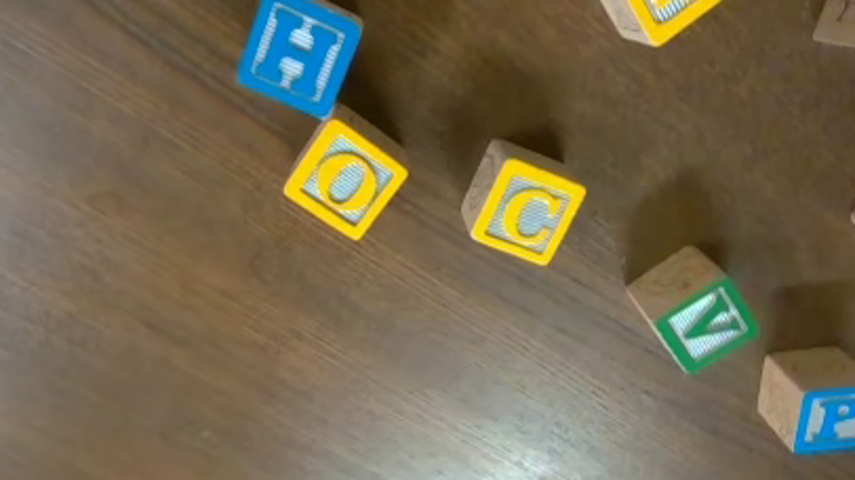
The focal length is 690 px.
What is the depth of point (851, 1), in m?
0.210
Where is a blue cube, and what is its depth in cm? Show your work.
Position in the image: (302, 47)
Edges: (278, 99), (319, 0)
Size in the image = √((319 − 278)² + (99 − 0)²) = 107 px
Physical size ≈ 3.1 cm
Distance from the camera = focal length × physical size ÷ size in the image = 690 × 3.1 ÷ 107 = 20.0 cm
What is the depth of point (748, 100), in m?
0.238
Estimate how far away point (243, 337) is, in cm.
28.3
